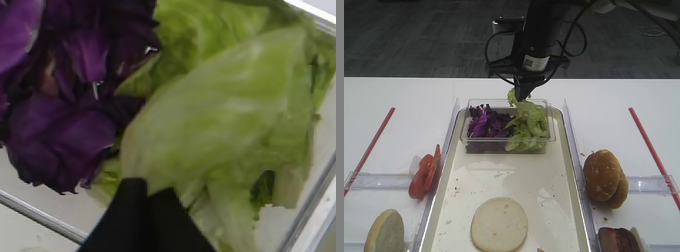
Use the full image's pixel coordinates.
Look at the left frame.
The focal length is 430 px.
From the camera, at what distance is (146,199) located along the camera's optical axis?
0.343 feet

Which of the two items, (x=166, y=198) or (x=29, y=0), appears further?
(x=29, y=0)

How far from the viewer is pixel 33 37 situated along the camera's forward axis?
0.629 feet

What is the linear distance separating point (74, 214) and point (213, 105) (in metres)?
0.16

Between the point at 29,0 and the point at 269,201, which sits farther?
the point at 269,201

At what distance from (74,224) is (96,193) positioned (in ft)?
0.14

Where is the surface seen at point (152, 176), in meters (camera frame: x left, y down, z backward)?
(0.004, 0.013, -0.113)

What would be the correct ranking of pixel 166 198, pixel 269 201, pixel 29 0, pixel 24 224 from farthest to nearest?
pixel 24 224, pixel 269 201, pixel 29 0, pixel 166 198

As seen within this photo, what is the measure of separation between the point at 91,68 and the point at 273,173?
99mm

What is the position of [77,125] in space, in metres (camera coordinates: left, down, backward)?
(0.044, 0.000, -0.209)

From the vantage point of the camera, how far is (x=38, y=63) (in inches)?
8.32

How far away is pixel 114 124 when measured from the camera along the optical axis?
21.2 cm

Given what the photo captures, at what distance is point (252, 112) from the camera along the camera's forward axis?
0.379 ft

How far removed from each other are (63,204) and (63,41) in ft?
0.32

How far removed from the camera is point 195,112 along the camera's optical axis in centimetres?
11.3

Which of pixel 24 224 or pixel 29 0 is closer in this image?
pixel 29 0

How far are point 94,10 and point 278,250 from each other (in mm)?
160

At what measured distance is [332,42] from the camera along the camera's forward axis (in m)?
0.21

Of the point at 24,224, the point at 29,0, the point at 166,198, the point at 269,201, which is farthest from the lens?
the point at 24,224

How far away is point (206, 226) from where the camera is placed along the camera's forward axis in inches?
8.38

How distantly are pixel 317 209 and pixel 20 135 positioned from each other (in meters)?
0.16

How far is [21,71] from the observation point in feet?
0.67

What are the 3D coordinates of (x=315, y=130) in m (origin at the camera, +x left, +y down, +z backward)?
(-0.075, 0.002, -0.226)
